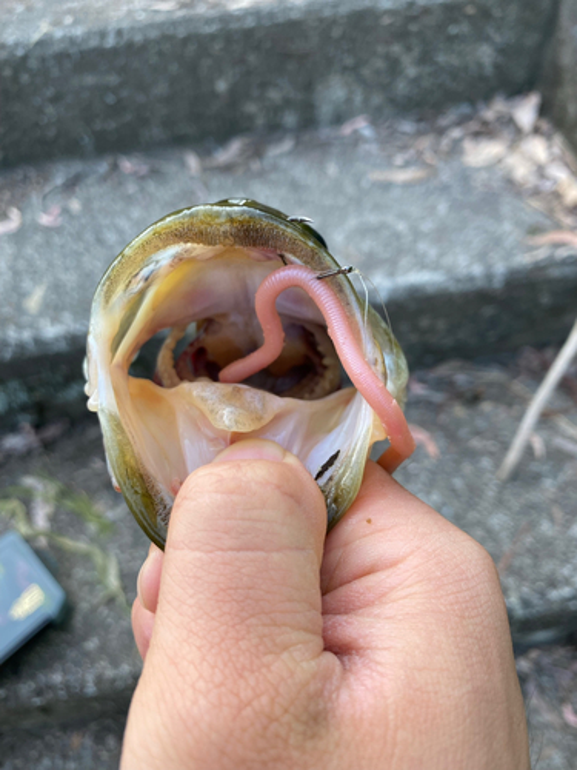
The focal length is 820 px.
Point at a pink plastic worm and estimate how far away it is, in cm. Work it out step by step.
Location: (340, 344)
Edge pixels: (259, 287), (414, 447)
Apparent size = √((414 - 259)² + (447 - 287)²) = 223 px
Actual size ≈ 3.7 cm
Distance from the camera = focal length × actual size / apparent size = 820 × 3.7 / 223 = 13.6 cm
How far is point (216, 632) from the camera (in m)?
0.122
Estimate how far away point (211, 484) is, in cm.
12.7
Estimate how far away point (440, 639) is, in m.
0.128
